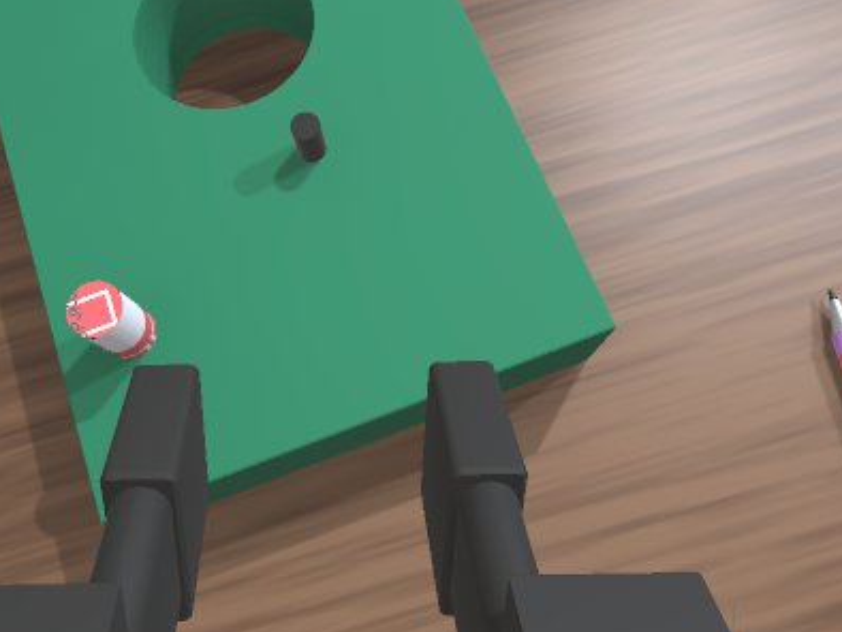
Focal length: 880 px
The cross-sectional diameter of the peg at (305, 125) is 0.8cm.
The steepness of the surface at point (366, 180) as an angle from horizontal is 0 deg.
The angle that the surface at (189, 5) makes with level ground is 90 deg.
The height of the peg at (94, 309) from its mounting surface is 2.6cm.
